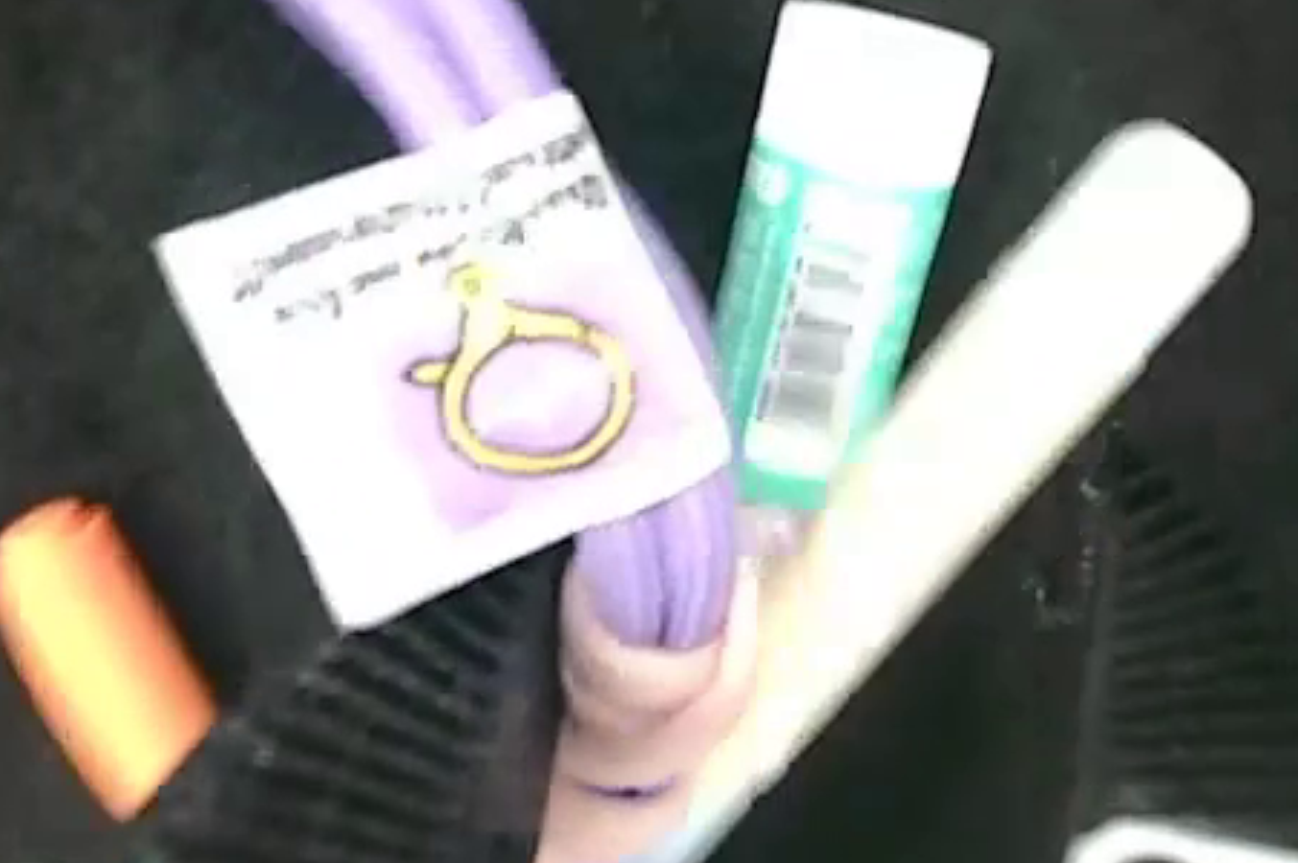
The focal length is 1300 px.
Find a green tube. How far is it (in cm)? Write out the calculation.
Location: (830, 254)
Opposite edges: (776, 541), (888, 15)
Size in the image = √((888 − 776)² + (541 − 15)²) = 538 px
True size ≈ 5.5 cm
Depth = focal length × true size / size in the image = 1300 × 5.5 / 538 = 13.3 cm
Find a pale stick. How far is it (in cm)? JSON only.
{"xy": [1046, 326], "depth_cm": 13.7}
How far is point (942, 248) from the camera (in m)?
0.143
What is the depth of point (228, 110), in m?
0.134
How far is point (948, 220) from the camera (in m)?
0.142
